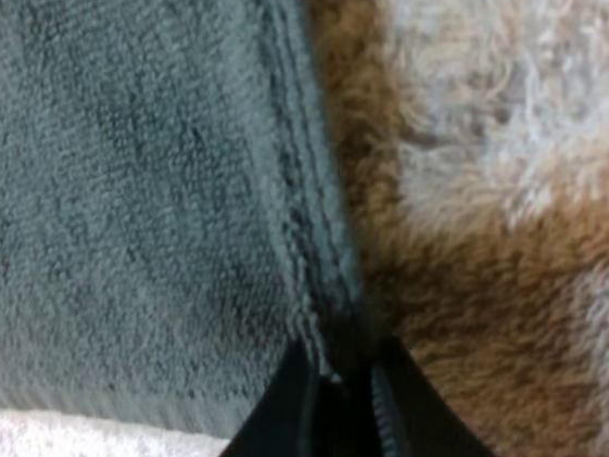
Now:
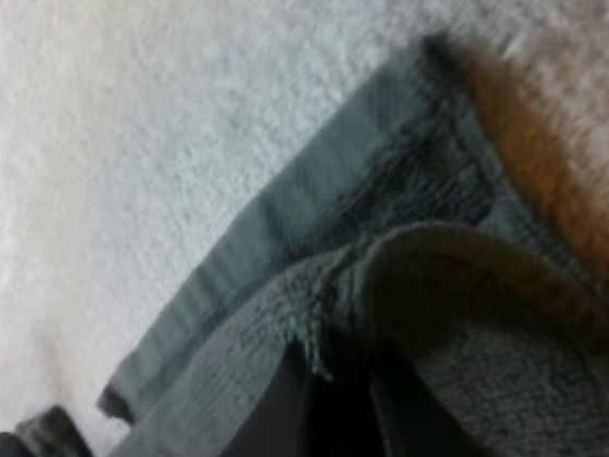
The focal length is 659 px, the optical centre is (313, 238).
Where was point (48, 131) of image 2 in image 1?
out of view
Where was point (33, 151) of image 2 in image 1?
out of view
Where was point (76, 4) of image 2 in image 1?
out of view
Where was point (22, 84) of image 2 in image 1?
out of view
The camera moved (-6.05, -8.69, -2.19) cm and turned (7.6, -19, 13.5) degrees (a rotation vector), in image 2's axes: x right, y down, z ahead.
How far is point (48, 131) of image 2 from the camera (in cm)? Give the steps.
Same point in image 1: out of view, so can't triangulate
Depth by eye ≈ 31.9 cm
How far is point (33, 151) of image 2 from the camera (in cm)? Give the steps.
Same point in image 1: out of view, so can't triangulate
Depth by eye ≈ 33.9 cm
